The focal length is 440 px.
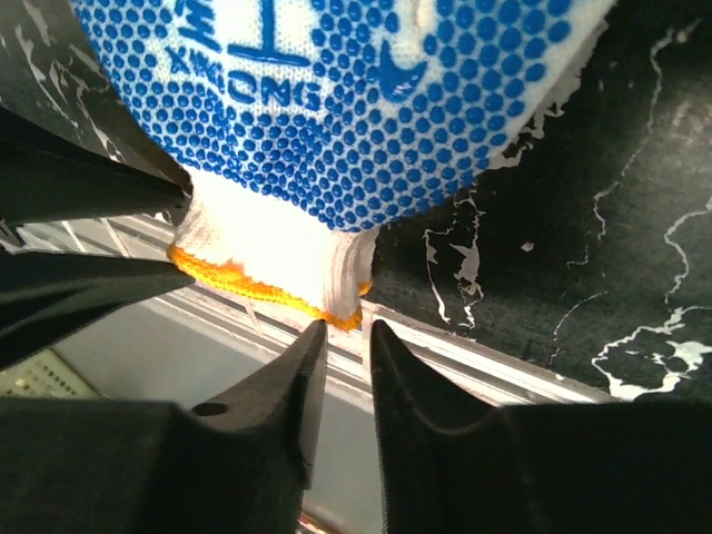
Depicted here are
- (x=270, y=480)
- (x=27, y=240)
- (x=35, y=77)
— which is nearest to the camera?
(x=270, y=480)

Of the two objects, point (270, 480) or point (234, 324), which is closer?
point (270, 480)

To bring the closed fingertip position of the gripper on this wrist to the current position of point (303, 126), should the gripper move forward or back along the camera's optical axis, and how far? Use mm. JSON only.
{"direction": "back", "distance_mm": 44}

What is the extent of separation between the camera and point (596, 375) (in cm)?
14.5

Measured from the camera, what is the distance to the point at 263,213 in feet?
0.435

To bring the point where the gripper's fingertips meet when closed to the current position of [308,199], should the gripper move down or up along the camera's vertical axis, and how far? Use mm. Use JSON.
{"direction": "up", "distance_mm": 39}

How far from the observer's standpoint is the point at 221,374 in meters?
0.332

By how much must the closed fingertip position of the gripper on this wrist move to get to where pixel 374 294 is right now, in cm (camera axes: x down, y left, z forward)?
(-1.1, -0.9, 2.3)

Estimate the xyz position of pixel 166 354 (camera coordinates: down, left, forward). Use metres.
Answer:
(0.070, 0.161, 0.367)

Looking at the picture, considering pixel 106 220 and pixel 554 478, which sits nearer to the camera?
pixel 554 478

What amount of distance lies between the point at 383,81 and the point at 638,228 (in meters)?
0.070

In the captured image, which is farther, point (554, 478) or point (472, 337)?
point (472, 337)

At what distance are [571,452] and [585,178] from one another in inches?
3.35

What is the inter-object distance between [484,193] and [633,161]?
0.114 ft

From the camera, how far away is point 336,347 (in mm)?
219

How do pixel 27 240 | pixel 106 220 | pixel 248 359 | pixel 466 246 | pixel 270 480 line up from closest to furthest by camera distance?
pixel 270 480 < pixel 466 246 < pixel 106 220 < pixel 248 359 < pixel 27 240

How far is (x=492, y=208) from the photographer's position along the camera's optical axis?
0.389 feet

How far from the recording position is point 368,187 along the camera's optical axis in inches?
4.05

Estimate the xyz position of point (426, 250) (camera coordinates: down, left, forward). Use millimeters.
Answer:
(-7, -23, 142)

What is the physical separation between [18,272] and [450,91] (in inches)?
4.86

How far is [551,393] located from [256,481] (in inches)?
5.18

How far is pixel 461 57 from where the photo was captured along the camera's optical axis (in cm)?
7.9

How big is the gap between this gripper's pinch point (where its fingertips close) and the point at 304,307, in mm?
18

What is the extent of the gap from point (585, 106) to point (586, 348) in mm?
81

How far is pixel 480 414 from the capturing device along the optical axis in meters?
0.070

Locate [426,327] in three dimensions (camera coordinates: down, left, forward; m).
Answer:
(0.022, -0.027, 0.171)

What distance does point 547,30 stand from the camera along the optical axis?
71 millimetres
